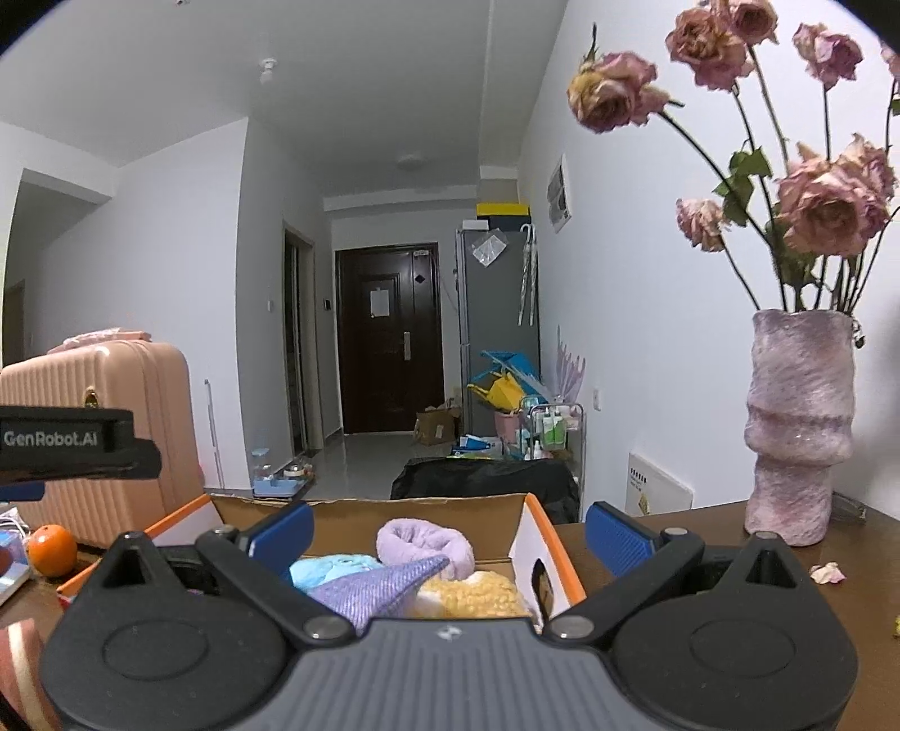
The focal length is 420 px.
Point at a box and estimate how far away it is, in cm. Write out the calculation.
Pixel: (436, 425)
Endpoints: (414, 427), (455, 427)
Size in the image = 455 − 414 = 41 px
Actual size ≈ 39.9 cm
Distance from the camera = focal length × actual size / size in the image = 420 × 39.9 / 41 = 408.7 cm
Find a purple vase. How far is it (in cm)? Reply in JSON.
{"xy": [801, 387], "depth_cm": 28.8}
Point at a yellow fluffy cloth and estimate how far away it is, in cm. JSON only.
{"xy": [485, 595], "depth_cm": 24.1}
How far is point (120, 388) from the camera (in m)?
0.315
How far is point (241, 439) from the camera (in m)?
2.500
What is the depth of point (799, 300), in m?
0.281
